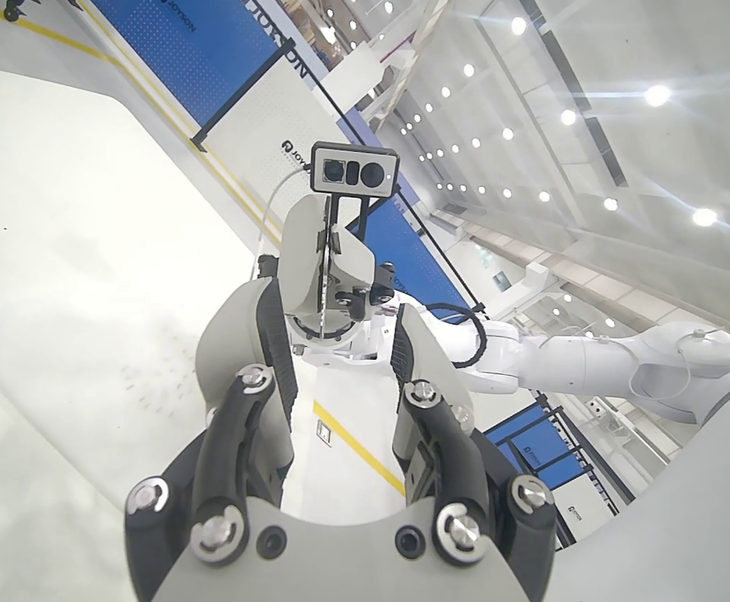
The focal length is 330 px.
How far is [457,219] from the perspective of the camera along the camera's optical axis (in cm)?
724.1

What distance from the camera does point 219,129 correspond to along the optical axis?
2.62m

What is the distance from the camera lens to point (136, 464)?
0.750 feet

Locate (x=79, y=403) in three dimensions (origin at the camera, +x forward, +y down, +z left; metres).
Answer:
(0.218, 0.074, 0.207)

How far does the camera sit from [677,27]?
9.295 feet

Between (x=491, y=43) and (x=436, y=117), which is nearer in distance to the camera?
(x=491, y=43)

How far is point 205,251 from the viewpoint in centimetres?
50.1

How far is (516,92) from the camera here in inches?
195.62

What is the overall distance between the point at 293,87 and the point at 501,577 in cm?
307.0

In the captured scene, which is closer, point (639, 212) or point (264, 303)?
point (264, 303)

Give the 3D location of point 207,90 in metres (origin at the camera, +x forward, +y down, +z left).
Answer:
(2.495, -1.633, 1.220)

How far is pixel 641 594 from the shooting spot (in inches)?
11.00

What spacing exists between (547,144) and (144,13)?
5.33m

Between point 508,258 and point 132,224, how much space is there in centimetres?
736.1

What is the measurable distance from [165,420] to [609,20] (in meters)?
5.01

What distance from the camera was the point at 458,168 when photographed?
7.17m

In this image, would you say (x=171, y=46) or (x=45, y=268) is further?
(x=171, y=46)

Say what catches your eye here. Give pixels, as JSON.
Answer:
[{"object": "key", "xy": [323, 288]}]
